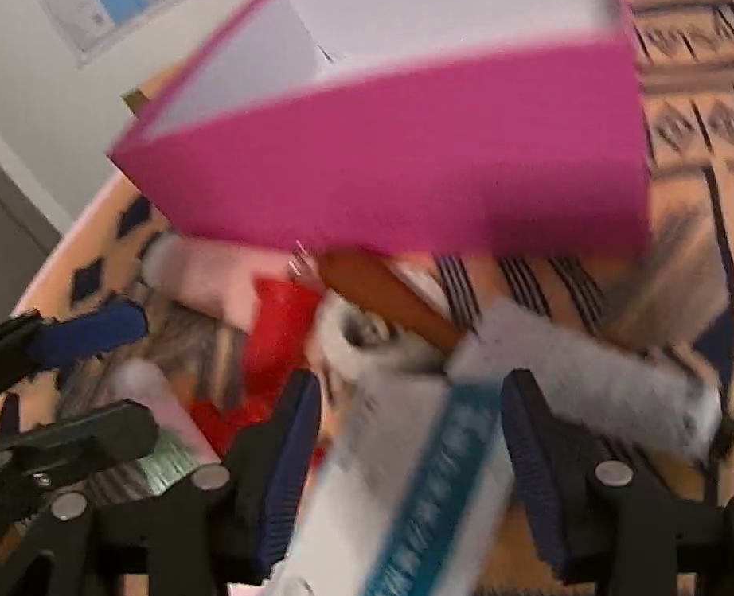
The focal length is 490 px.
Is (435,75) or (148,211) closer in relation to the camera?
(435,75)

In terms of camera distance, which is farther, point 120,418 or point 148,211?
point 148,211

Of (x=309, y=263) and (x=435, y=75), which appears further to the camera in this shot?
(x=309, y=263)

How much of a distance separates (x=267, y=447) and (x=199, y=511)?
20mm

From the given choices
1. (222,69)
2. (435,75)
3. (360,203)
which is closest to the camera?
(435,75)

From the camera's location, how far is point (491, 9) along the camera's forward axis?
328 millimetres

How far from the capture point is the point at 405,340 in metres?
0.203

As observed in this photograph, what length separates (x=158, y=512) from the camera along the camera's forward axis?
2.75 inches

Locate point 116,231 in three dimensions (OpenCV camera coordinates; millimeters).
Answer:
(-255, -63, 447)

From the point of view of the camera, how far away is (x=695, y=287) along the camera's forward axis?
0.160 metres

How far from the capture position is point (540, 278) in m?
0.199

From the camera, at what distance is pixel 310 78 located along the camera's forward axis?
0.419 meters

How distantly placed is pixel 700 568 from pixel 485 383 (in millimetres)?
98

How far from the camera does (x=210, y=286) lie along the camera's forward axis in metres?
0.268

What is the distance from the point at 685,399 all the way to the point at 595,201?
0.272 feet

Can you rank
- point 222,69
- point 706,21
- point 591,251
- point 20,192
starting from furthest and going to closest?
1. point 20,192
2. point 222,69
3. point 706,21
4. point 591,251

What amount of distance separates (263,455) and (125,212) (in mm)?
461

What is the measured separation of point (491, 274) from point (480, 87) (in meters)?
0.093

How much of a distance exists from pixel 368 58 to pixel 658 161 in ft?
0.924

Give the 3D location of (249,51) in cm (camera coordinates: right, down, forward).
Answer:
(-9.9, -19.7, 35.4)

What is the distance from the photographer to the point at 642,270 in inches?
6.97

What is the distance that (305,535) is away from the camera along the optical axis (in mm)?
159

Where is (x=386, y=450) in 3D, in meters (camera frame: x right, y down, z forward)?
(0.006, 0.051, 0.159)
